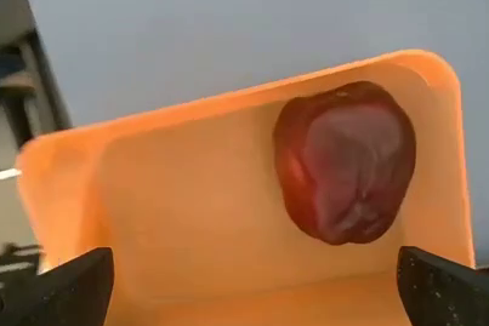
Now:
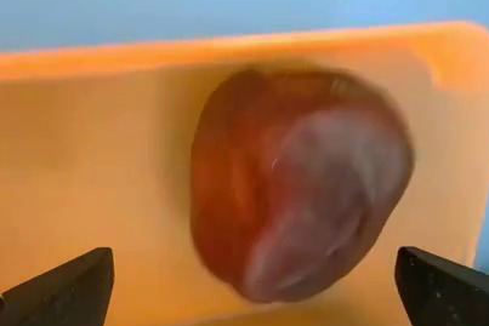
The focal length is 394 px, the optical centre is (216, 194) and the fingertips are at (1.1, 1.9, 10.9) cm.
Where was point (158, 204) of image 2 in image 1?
[263, 192]
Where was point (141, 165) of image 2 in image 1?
[249, 168]
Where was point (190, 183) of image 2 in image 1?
[277, 177]
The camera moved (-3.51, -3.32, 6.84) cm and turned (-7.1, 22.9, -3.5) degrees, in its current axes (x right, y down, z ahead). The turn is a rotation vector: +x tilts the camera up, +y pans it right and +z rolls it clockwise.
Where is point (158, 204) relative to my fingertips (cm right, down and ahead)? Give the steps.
Match in image 1: (263, 192)
Lens distortion: small
With the camera's turn undone = (263, 192) rotated by (7.1, -22.9, 3.5) degrees = (104, 139)
Shift in y = 139 - 204 = -65 px
Pixels from centre = 139 - 194 = -55 px
Depth = (focal length * move down - pixels from centre * move ahead) / shift = (394 * (-3.32) - (-55) * 6.84) / (-65) = (-1308.08 - (-376.2)) / (-65) = -931.88 / (-65) = 14.3 cm
Right of the camera = (x - centre x) * depth / focal length = (158 - 216) * 14.3 / 394 = -2.1 cm
Down from the camera = (y - centre y) * depth / focal length = (204 - 194) * 14.3 / 394 = 0.4 cm
Offset = (right, down, depth) - fingertips = (-2.1, 0.4, 14.3) - (1.1, 1.9, 10.9) = (-3.2, -1.5, 3.4) cm
Between the fingers? no
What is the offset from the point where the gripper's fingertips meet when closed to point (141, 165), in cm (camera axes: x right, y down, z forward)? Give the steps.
Match in image 1: (249, 168)
Lens distortion: small
With the camera's turn undone = (249, 168) rotated by (7.1, -22.9, 3.5) degrees = (89, 112)
Shift in y = 112 - 165 = -53 px
Pixels from centre = 112 - 194 = -82 px
Depth = (focal length * move down - pixels from centre * move ahead) / shift = (394 * (-3.32) - (-82) * 6.84) / (-53) = (-1308.08 - (-560.88)) / (-53) = -747.2 / (-53) = 14.1 cm
Right of the camera = (x - centre x) * depth / focal length = (141 - 216) * 14.1 / 394 = -2.7 cm
Down from the camera = (y - centre y) * depth / focal length = (165 - 194) * 14.1 / 394 = -1.0 cm
Offset = (right, down, depth) - fingertips = (-2.7, -1.0, 14.1) - (1.1, 1.9, 10.9) = (-3.8, -2.9, 3.2) cm
Between the fingers? no
